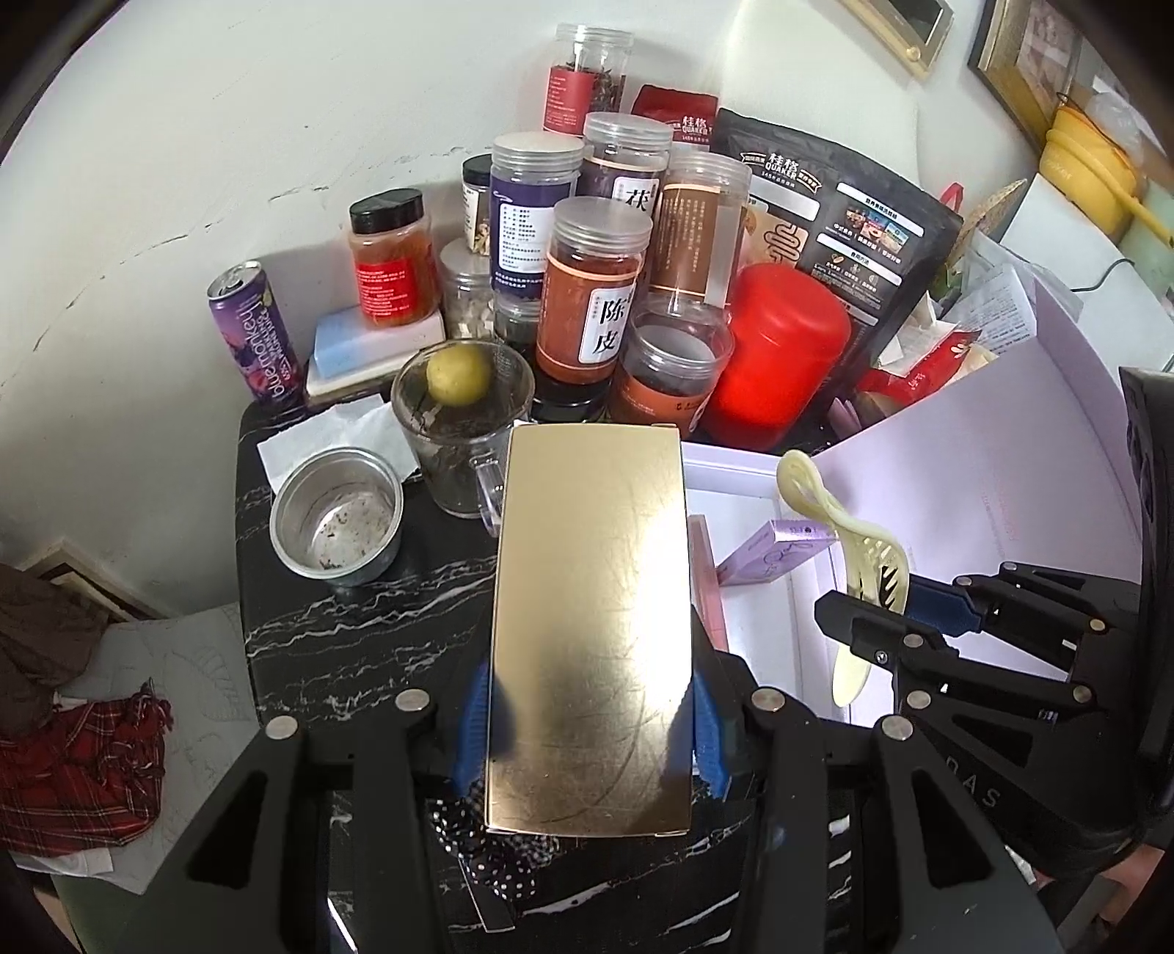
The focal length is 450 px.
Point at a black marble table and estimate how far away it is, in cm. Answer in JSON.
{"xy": [352, 631], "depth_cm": 27.5}
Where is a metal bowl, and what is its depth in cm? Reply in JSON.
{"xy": [337, 514], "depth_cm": 31.2}
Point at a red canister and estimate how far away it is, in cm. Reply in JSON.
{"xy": [785, 359], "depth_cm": 30.2}
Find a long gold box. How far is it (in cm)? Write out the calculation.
Pixel: (591, 624)
Opposite edges: (492, 630), (690, 631)
Span in the image = √((690 - 492)² + (631 - 630)²) = 198 px
Physical span ≈ 4.4 cm
Distance from the camera = focal length · physical span / span in the image = 450 · 4.4 / 198 = 10.0 cm
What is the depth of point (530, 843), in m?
0.197
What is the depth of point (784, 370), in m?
0.311
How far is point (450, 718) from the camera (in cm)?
7.5
